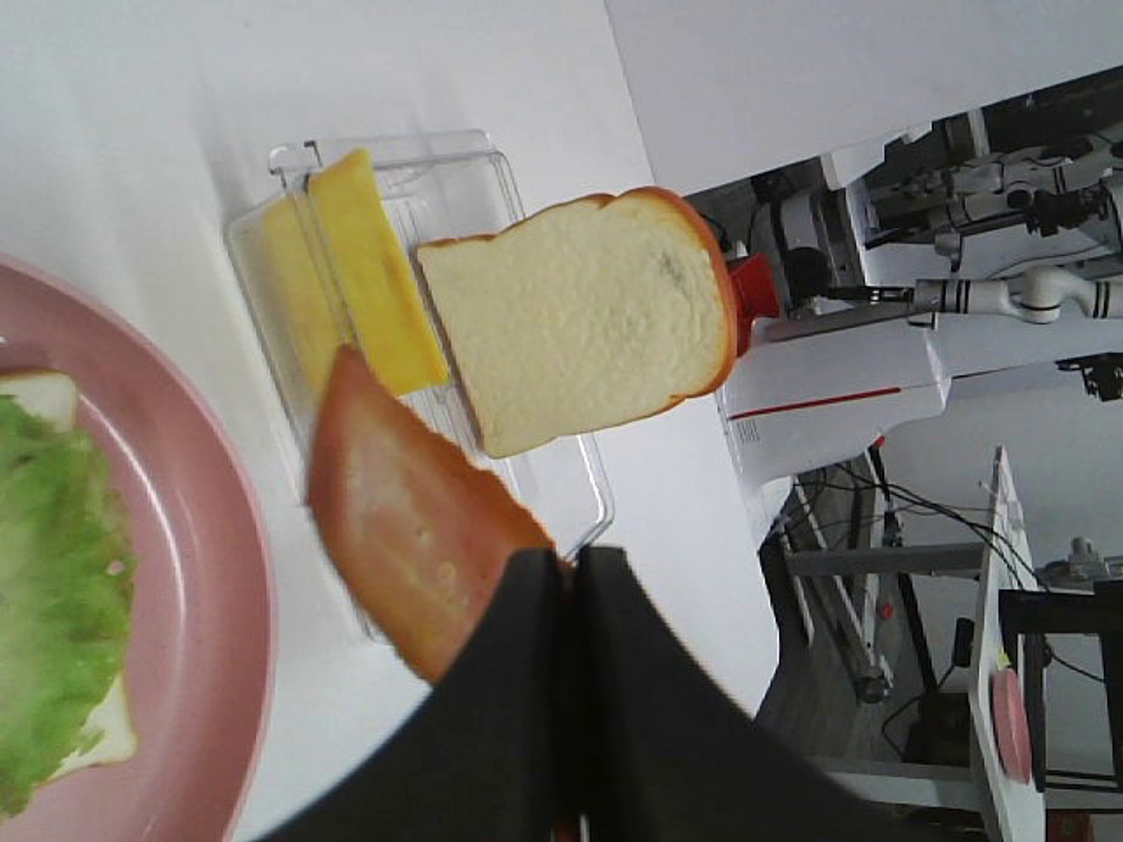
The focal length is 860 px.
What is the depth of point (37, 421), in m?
0.226
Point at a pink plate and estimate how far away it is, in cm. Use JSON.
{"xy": [1008, 706], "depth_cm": 161.7}
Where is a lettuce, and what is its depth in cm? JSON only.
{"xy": [64, 542], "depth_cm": 22.4}
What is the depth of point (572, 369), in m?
0.387
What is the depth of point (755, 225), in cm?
261.7
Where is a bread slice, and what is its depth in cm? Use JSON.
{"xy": [590, 316], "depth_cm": 37.9}
